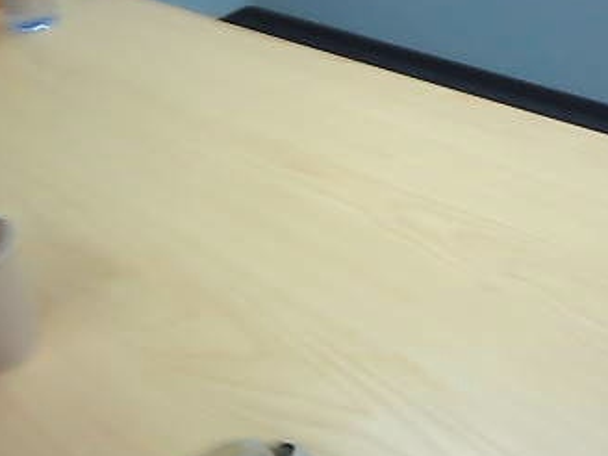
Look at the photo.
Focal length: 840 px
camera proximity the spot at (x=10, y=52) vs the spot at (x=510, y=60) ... the spot at (x=10, y=52)
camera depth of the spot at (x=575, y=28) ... 6.3 ft
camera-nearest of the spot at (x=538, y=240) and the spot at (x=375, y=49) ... the spot at (x=538, y=240)
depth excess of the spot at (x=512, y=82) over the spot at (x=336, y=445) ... 5.4 ft
